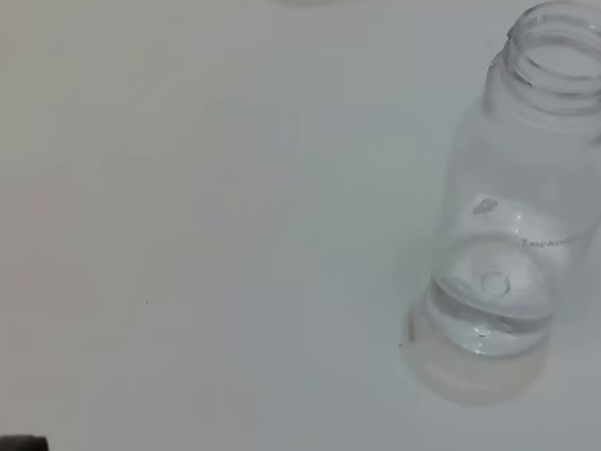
Prompt: How far is the spot at (x=466, y=331) from me, looking through this camera, in centimeters? No need to be exact.
Response: Approx. 38cm.

Prompt: how far past the spot at (x=0, y=354) is the spot at (x=270, y=78), depth-wise
In centimeters, please. No need to be exact.
Response: Approx. 10cm.

Prompt: So how much further back is the spot at (x=438, y=26) than the spot at (x=64, y=244), then, in centimeters? No need to be exact.
Response: Approx. 10cm.

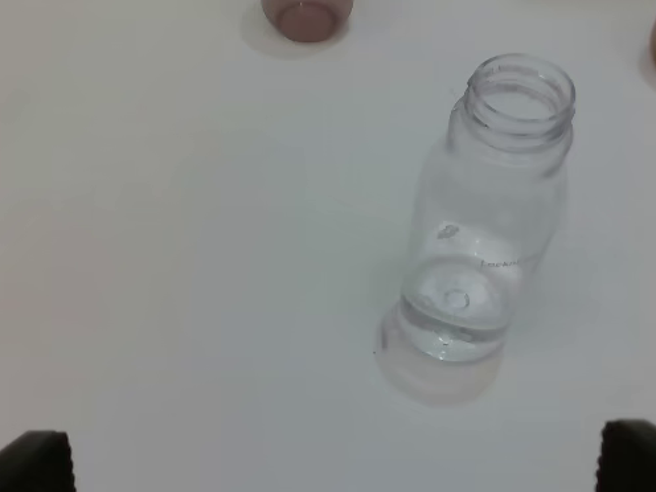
Prompt: How far is the spot at (x=628, y=162) from me, looking through this camera, in centimeters? No need to be exact.
Response: Approx. 48cm.

Prompt: how far past the spot at (x=398, y=304) is the spot at (x=262, y=131), depth-wise
In centimeters, please. No need to be exact.
Response: Approx. 8cm.

Prompt: So how much further back is the spot at (x=152, y=130) than the spot at (x=631, y=451), then, in centimeters? No need to be exact.
Response: Approx. 38cm.

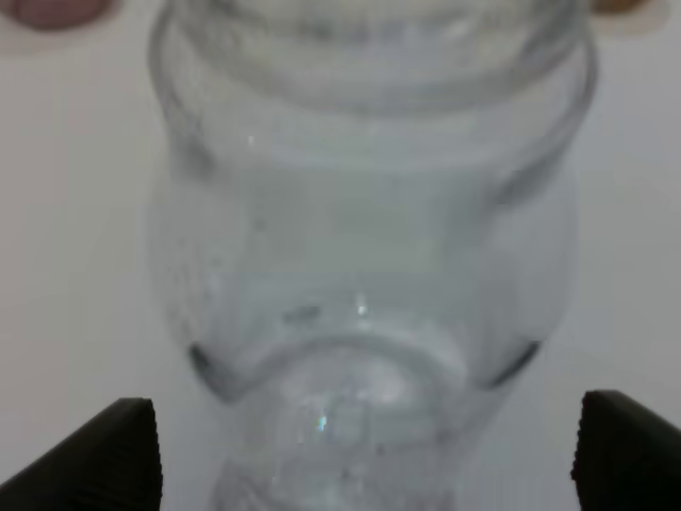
Prompt: How far is the spot at (x=584, y=316) from me, looking through this camera, in centimeters? No need to be exact.
Response: Approx. 19cm.

Prompt: how far past the spot at (x=130, y=348) is the spot at (x=81, y=212), depth-wise
In centimeters, please. No need to be exact.
Response: Approx. 3cm.

Prompt: So how much further back is the spot at (x=243, y=52) than the spot at (x=513, y=393), then, in centimeters? No need to be exact.
Response: Approx. 10cm.

